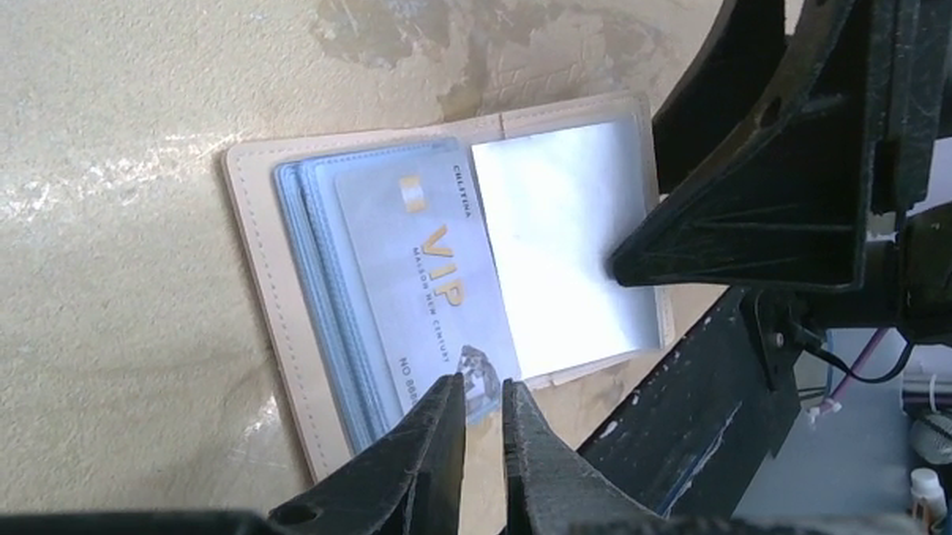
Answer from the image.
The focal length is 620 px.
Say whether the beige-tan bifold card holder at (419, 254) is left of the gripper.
Yep

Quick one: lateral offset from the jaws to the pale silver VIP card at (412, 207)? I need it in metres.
Left: 0.023m

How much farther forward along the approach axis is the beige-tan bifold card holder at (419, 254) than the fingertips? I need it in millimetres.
56mm

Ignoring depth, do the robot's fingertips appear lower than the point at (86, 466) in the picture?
Nope

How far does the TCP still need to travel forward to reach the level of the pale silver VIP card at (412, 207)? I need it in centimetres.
6.7cm

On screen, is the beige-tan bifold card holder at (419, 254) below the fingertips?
Nope

